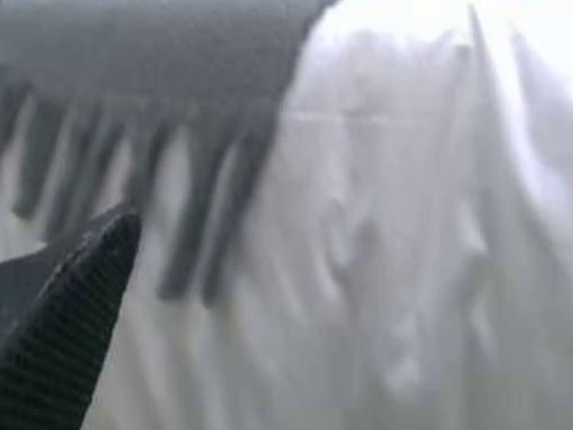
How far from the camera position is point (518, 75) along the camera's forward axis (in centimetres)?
24.9

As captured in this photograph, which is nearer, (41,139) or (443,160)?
(443,160)

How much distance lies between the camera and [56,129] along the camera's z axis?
42.9 centimetres

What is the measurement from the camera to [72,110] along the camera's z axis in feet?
1.391

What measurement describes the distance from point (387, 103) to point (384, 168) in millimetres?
27

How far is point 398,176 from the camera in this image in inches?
11.01

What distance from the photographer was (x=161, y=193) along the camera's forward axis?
0.366 meters

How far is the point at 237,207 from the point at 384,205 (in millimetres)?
94

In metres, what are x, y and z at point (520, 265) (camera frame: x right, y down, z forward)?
(0.104, 0.017, 0.235)

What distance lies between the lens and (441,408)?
0.257m

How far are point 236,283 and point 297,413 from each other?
68mm

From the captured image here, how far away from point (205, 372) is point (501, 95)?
213 millimetres

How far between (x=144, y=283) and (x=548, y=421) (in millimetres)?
254

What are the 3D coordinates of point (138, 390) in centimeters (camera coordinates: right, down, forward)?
(-9.8, 8.8, 37.6)

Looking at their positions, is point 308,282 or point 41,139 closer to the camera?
point 308,282

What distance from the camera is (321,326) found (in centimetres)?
30.0

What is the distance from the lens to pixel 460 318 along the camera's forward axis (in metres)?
0.252

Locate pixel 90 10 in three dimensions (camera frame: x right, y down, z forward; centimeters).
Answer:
(-15.5, -12.2, 44.4)

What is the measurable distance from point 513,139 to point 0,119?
1.308 feet

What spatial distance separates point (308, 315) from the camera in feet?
1.001
